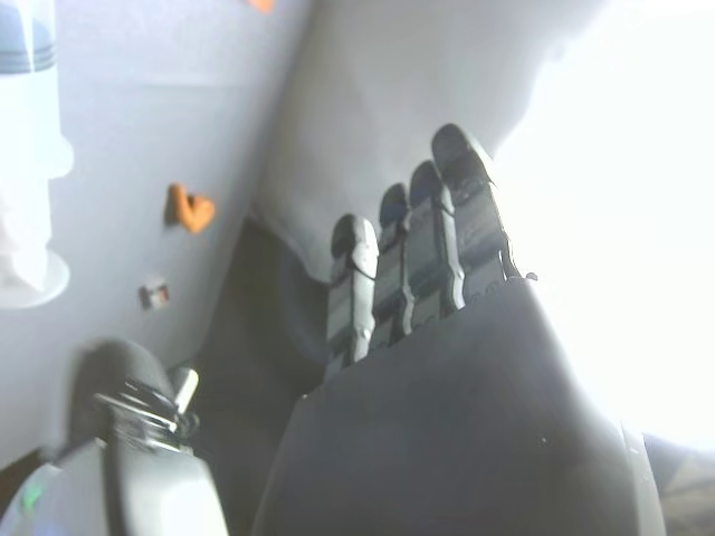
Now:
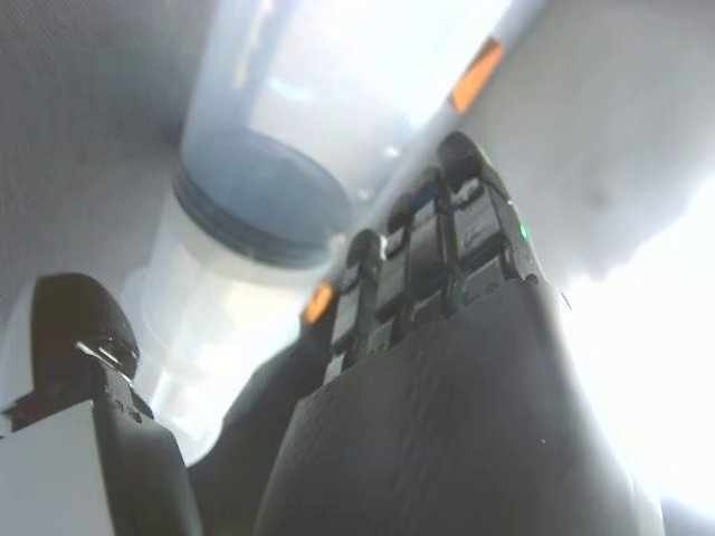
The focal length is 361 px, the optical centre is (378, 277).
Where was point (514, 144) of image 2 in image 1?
[366, 53]
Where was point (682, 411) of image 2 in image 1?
[582, 314]
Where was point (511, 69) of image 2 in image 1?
out of view
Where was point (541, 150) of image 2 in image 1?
[390, 55]
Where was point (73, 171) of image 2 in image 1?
out of view
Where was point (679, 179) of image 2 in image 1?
[517, 66]
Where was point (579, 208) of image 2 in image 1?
[436, 109]
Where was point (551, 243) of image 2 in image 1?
[420, 150]
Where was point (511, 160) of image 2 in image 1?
[367, 69]
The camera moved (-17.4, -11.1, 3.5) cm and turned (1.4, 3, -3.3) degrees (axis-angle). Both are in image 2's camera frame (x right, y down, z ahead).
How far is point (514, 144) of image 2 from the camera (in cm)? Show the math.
In image 1: (366, 53)
Lens distortion: small
With the camera's turn undone = (366, 53) rotated by (-1.4, -3, 3.3) degrees = (360, 64)
Disparity in x = 360 - 514 = -154 px
Pixels from centre = 360 - 378 = -18 px
Depth = (focal length × move right - pixels from centre × move ahead) / disparity = (361 × (-17.4) - (-18) × 3.5) / (-154) = (-6281.4 - (-63)) / (-154) = -6218.4 / (-154) = 40.4 cm
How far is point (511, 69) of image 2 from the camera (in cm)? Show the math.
In image 1: out of view, so can't triangulate
Estimated depth ≈ 37.3 cm
